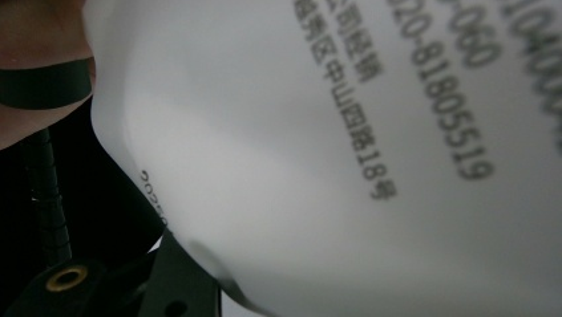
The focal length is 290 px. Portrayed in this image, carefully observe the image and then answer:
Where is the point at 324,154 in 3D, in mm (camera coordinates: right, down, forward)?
(8, -1, 56)

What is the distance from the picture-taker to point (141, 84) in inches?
2.95

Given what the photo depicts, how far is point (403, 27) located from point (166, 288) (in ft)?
0.242

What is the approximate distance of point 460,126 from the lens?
4.6 centimetres

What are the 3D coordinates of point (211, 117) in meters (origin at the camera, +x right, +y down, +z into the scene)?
(-0.016, -0.009, 0.065)

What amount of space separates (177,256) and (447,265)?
0.208ft

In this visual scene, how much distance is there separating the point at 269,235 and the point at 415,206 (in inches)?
1.20

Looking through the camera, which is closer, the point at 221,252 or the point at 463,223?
the point at 463,223

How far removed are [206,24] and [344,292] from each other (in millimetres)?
64

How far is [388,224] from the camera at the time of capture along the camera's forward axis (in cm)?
5.4

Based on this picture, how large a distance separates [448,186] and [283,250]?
35 millimetres

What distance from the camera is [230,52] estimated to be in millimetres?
60

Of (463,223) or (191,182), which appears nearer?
(463,223)

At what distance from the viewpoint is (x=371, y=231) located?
0.055 m

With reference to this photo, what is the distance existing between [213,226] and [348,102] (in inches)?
1.71

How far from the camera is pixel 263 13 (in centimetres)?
5.5

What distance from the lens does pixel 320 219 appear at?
0.192 ft

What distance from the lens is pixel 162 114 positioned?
0.073 m

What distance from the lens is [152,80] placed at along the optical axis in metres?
0.073

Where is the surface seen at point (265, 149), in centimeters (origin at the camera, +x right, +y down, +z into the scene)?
(-0.3, -0.2, 6.1)
